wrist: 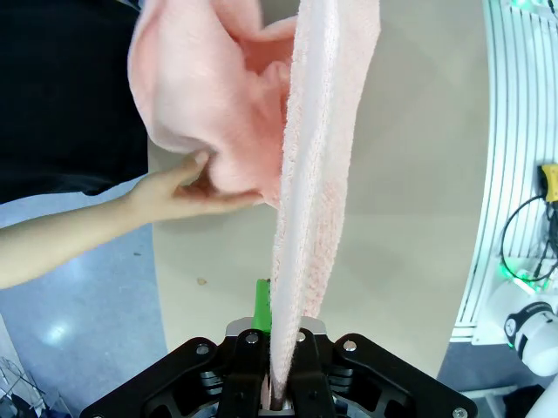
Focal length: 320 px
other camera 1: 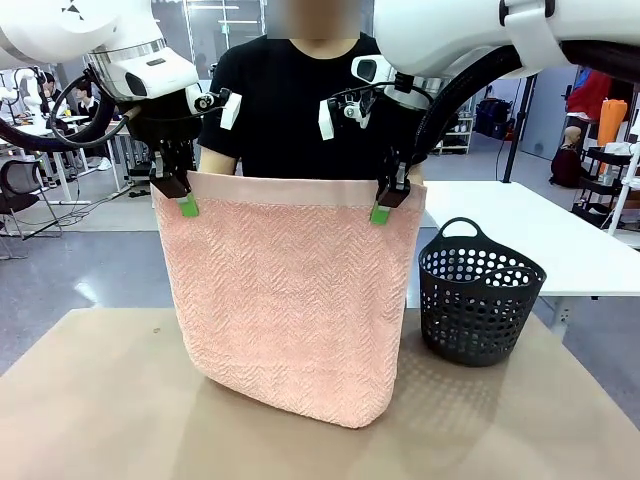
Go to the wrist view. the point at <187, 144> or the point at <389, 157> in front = the point at <187, 144>
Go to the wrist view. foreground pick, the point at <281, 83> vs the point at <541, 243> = the point at <281, 83>
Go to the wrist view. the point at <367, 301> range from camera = 54.1 cm
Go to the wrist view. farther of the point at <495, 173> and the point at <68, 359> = the point at <68, 359>
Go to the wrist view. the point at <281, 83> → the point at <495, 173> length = 50.0 cm
